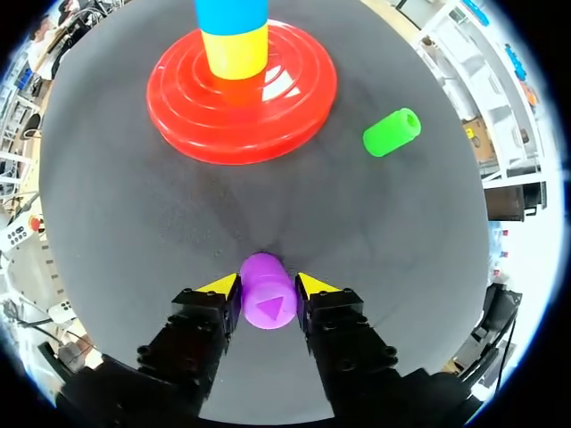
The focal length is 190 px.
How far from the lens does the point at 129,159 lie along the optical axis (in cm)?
13.2

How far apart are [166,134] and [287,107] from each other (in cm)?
9.2

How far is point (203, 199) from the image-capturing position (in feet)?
0.454

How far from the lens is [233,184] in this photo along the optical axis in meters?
0.140

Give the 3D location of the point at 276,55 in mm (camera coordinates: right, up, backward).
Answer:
(1, 127, -119)

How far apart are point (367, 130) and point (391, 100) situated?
0.229 ft

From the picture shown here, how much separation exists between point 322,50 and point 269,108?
0.299 ft

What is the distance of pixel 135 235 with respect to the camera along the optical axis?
132 millimetres

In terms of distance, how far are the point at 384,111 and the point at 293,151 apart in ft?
0.384

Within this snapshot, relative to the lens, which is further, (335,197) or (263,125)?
(335,197)

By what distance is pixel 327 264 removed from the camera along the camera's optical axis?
0.479 ft

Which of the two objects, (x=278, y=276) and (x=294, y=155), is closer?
(x=278, y=276)

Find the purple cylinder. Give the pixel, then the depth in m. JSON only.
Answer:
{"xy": [266, 299], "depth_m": 0.086}

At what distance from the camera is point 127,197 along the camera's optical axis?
5.19 inches

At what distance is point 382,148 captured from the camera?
0.134 meters

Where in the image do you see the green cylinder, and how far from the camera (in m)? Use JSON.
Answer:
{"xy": [392, 133], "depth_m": 0.114}

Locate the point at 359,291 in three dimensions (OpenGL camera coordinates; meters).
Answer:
(0.077, -0.076, -0.149)

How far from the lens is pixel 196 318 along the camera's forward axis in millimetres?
61

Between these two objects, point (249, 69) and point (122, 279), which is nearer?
point (249, 69)
